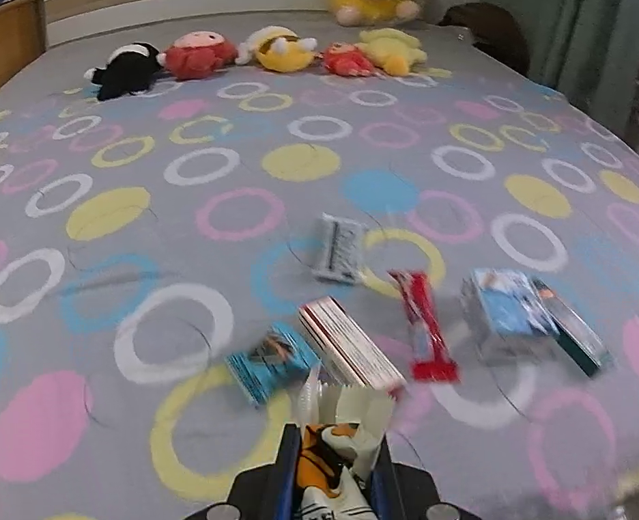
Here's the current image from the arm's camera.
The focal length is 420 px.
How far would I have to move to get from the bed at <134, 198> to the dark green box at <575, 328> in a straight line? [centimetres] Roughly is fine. 53
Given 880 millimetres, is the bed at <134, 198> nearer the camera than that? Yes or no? yes
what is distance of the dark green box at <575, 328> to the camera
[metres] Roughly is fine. 0.35
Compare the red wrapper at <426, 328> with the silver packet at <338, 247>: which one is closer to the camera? red wrapper
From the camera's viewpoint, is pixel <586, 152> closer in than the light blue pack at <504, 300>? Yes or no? no
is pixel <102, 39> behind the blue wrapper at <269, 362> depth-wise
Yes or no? yes
